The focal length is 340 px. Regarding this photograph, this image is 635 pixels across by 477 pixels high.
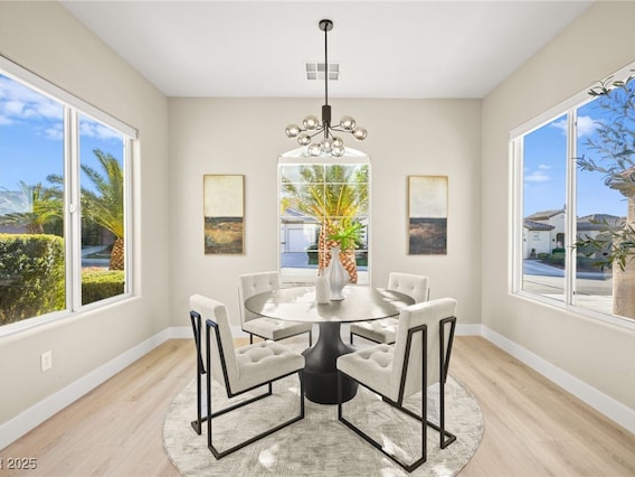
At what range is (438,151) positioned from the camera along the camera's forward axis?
14.0 ft

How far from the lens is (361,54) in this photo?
10.5 ft

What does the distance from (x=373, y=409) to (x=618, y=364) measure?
173 cm

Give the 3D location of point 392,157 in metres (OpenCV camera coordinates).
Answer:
(0.96, -1.03, 4.29)

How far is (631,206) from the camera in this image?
2.27 metres

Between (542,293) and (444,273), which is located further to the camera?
(444,273)

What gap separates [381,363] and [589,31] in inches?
115

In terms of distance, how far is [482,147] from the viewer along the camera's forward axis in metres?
4.24

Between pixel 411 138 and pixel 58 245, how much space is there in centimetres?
380

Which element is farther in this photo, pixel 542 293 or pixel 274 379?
pixel 542 293

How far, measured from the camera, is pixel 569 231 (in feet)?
9.30

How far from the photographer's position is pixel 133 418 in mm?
2488

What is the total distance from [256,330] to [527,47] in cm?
358

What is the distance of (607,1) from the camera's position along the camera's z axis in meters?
2.35

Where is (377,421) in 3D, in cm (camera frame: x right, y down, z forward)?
(42, 126, 234)

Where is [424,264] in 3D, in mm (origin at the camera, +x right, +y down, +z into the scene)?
(1365, 334, 4295)

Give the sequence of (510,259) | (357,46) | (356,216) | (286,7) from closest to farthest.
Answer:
(286,7) → (357,46) → (510,259) → (356,216)

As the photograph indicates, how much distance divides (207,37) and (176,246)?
94.9 inches

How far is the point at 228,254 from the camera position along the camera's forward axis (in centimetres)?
434

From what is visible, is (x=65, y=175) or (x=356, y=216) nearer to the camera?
(x=65, y=175)

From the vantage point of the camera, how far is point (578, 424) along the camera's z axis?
2263 mm

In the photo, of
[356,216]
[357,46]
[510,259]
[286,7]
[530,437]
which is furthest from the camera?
[356,216]

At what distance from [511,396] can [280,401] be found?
1.84 m
